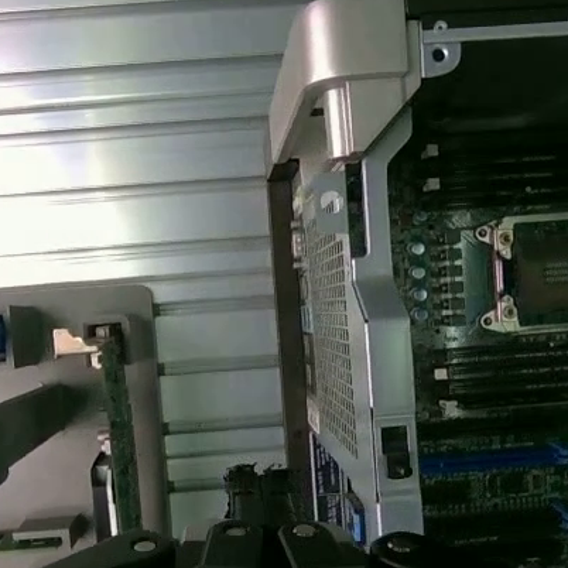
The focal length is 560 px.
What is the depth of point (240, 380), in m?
0.370
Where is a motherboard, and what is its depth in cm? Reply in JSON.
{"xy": [534, 239], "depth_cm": 35.2}
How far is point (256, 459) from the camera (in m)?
0.372
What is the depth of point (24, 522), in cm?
36.1
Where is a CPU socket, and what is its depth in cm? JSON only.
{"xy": [557, 263], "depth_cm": 35.2}
